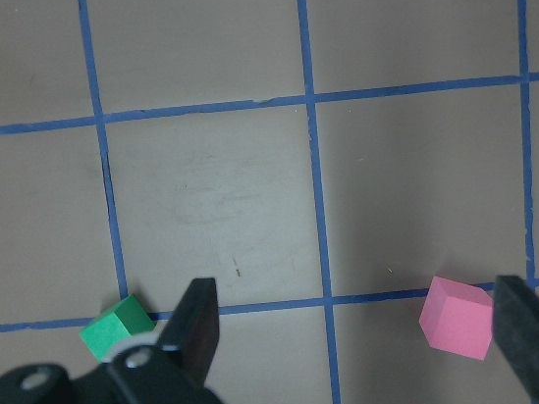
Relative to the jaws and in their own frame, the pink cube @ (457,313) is 4.7 inches to the right, 6.5 inches down and 11.2 inches forward.
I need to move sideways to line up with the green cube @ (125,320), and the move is 9.2 inches to the left.
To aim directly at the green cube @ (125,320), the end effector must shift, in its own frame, down.
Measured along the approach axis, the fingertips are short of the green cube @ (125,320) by 11.9 inches.
